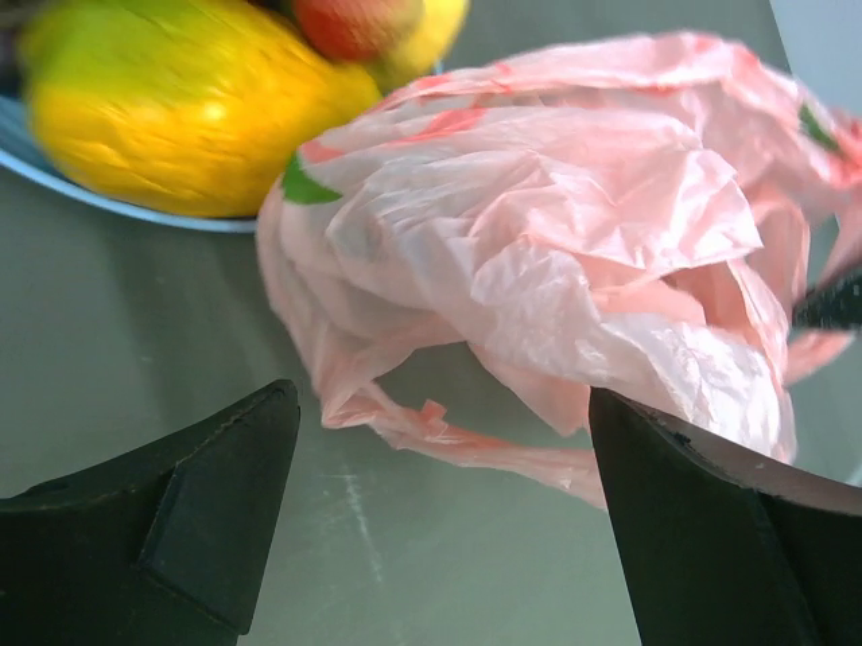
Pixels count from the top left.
how far forward along the gripper's axis is the light blue plate @ (22,158) relative to the finger tips
Measure in inches. Round it.
=> In the gripper's forward direction, the gap from the tips to the light blue plate @ (22,158) measures 2 in.
Quick one: lateral offset from the jaws to the light blue plate @ (22,158), in inches? Round it.
=> The horizontal offset in the image from the tool tip to the light blue plate @ (22,158) is 5 in to the left.
What is the forward (approach-axis) distance from the jaw tips to the crinkly translucent pink plastic bag @ (594,211), in inches? Round it.
=> In the gripper's forward direction, the gap from the tips to the crinkly translucent pink plastic bag @ (594,211) measures 1 in.
Does the end effector need a leftward or rightward shift to align with the crinkly translucent pink plastic bag @ (594,211)?
=> The crinkly translucent pink plastic bag @ (594,211) is positioned to the gripper's right.
